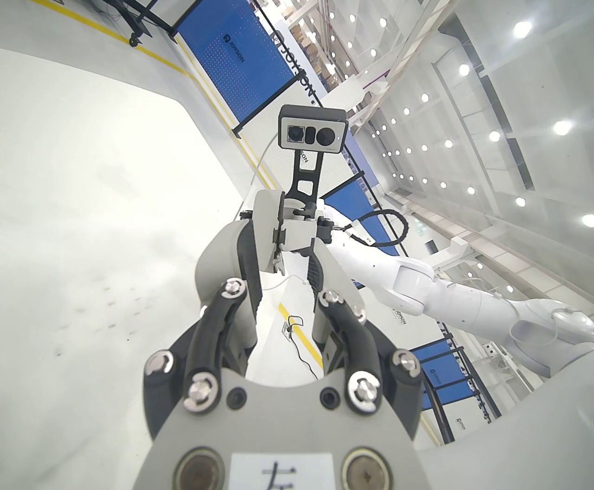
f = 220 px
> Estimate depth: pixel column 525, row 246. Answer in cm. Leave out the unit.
468.6
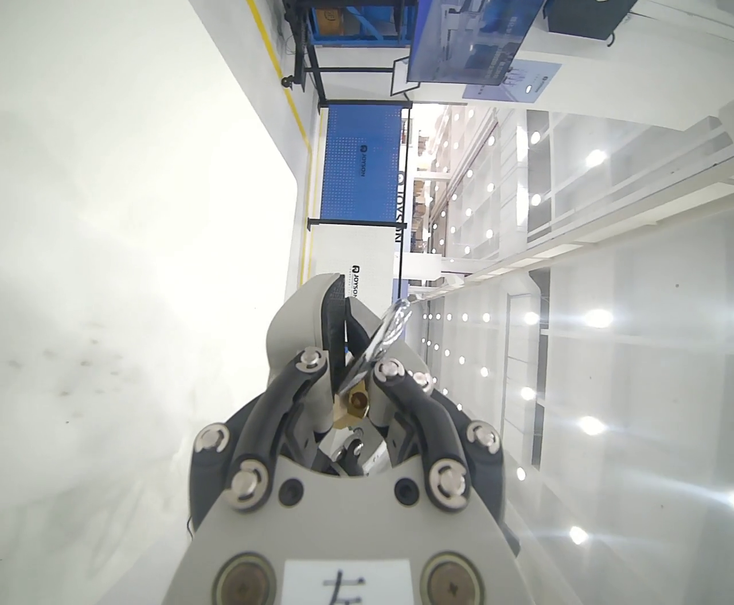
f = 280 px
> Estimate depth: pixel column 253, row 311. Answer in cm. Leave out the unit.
50.4
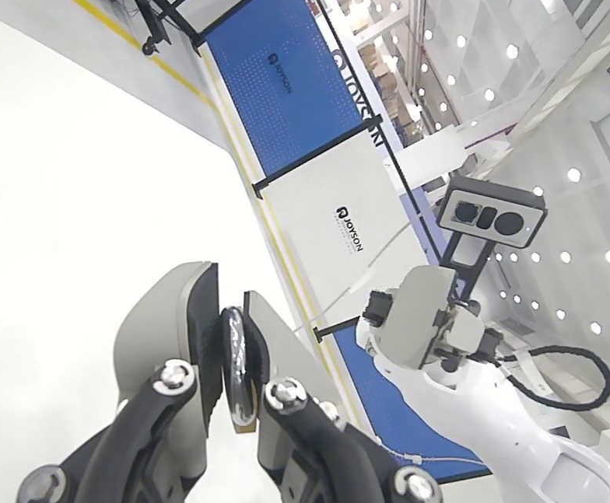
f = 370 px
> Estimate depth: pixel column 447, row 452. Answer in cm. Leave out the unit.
291.6
